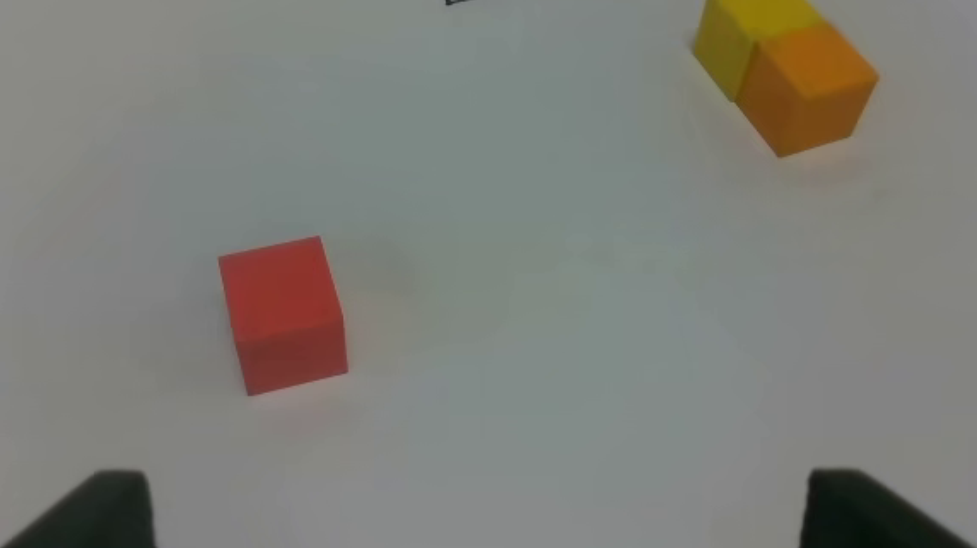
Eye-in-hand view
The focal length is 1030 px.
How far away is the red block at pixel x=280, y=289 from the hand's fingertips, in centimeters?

Approximately 27.2 cm

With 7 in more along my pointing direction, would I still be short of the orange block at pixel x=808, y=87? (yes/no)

Yes

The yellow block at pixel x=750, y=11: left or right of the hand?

Right

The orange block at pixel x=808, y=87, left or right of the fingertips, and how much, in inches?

Right 6.0 in

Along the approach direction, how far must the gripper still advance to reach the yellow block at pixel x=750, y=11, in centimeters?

Approximately 38.7 cm

